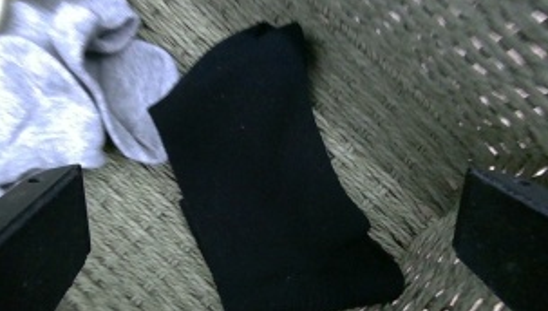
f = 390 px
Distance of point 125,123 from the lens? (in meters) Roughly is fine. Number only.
0.19
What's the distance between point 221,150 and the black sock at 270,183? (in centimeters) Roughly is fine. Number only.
3
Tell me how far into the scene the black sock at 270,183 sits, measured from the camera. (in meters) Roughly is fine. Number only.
0.19
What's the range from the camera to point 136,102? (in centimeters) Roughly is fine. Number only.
20
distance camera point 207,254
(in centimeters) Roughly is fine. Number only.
19
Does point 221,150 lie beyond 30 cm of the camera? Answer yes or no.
No
